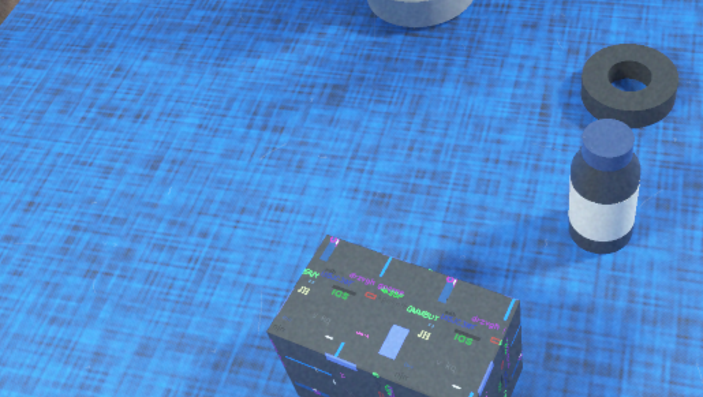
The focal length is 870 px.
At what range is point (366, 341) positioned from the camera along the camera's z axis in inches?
18.02

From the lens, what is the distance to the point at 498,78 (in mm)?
667

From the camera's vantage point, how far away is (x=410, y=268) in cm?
48.0

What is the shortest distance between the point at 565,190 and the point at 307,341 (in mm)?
228

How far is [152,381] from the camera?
56.0 cm

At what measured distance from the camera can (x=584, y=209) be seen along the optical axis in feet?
1.733

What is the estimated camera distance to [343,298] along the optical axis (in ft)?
1.562

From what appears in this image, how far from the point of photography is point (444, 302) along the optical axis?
0.464 metres

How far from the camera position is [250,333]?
56.8cm

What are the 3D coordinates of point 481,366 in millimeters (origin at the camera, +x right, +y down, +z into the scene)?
(65, 84, 438)

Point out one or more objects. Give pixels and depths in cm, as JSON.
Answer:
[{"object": "bottle", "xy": [604, 187], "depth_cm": 50.6}, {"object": "box", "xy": [402, 348], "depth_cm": 45.2}]

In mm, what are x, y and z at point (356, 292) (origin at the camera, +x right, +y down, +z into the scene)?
(3, 51, 477)
